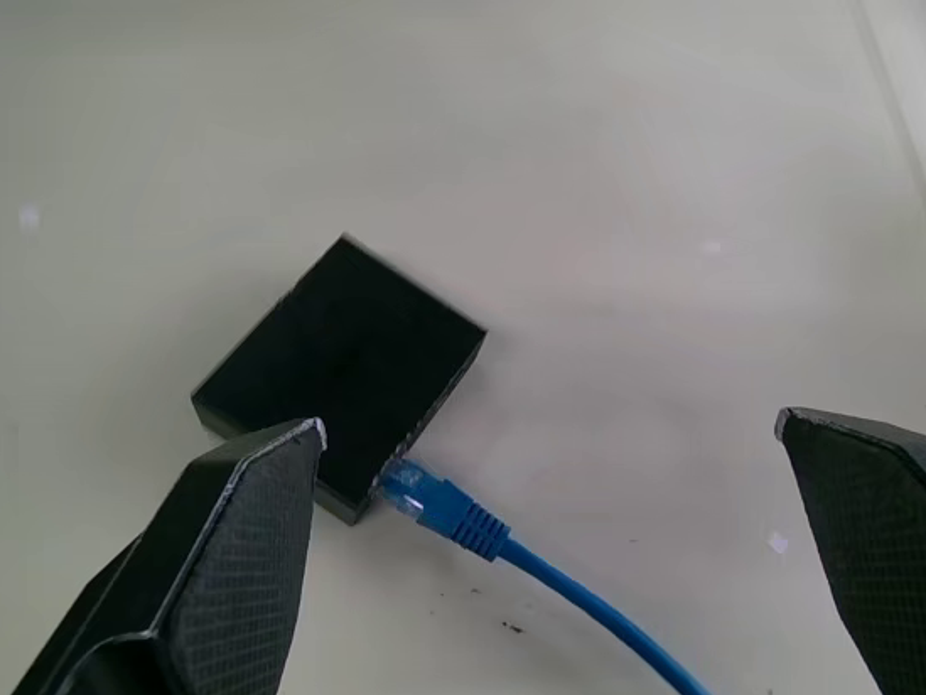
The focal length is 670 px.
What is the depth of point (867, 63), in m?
0.30
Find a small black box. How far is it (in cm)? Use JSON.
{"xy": [360, 350], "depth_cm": 16.6}
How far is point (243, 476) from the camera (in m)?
0.07
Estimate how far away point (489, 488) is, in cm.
17.8
